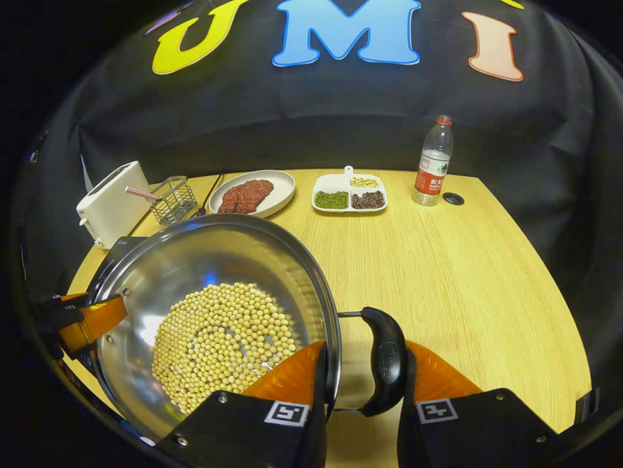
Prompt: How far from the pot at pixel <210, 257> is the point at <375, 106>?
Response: 20 inches

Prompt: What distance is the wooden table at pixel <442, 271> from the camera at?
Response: 13 inches

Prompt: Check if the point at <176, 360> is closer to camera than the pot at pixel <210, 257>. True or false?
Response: true

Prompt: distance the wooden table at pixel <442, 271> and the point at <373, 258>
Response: 5 inches

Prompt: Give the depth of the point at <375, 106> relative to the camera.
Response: 19 inches

